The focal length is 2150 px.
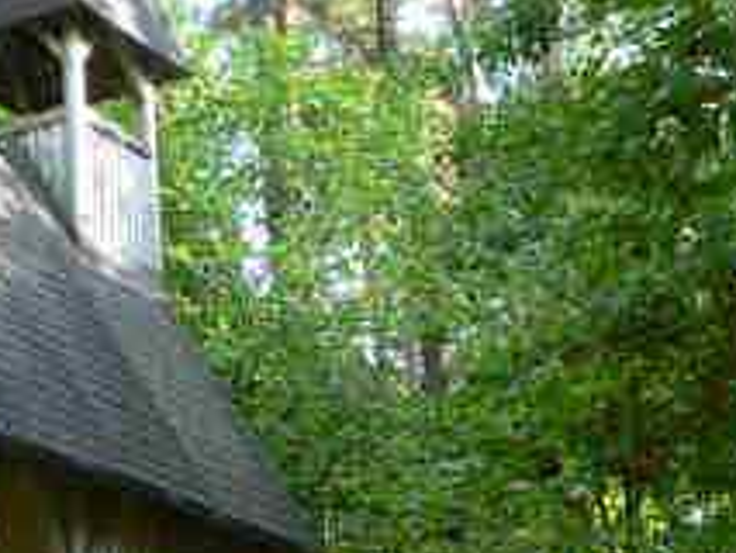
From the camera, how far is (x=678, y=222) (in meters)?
9.56

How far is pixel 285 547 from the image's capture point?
1685 centimetres

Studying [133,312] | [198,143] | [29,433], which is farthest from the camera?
[198,143]

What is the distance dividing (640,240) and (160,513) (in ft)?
22.1

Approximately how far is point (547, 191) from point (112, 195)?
709 cm

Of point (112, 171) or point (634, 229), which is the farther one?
point (112, 171)

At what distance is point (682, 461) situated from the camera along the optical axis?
9.65m

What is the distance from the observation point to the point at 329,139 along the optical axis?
22.8m

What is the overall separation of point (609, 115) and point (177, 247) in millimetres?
13322

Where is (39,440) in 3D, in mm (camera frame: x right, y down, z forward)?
(-2035, 1026, 13344)

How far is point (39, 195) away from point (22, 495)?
425 cm

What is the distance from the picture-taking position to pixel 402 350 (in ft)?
80.0

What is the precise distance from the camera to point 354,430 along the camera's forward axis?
20.7 meters

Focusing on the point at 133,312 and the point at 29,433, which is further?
the point at 133,312

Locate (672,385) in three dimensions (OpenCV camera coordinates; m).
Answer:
(1.28, 0.47, 9.51)

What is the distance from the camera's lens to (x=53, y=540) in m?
14.2

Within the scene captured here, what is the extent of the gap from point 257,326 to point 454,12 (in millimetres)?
9217

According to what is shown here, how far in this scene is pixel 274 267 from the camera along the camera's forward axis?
22.4 metres

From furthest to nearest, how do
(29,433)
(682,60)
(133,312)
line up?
(133,312) > (29,433) > (682,60)

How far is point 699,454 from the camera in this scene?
31.2 feet

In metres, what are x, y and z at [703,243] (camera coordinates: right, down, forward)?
(1.33, -0.13, 9.03)

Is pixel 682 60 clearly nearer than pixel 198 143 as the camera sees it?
Yes

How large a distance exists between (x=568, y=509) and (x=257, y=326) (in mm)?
6533
